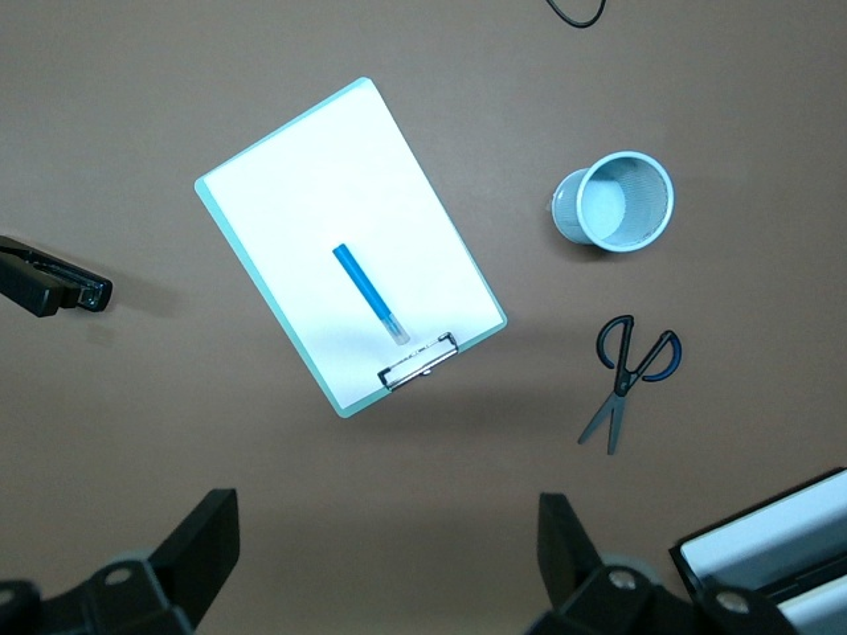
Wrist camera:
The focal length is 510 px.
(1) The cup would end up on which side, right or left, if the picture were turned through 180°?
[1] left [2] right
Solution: 1
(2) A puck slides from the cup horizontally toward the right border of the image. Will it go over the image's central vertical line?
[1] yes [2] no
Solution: 2
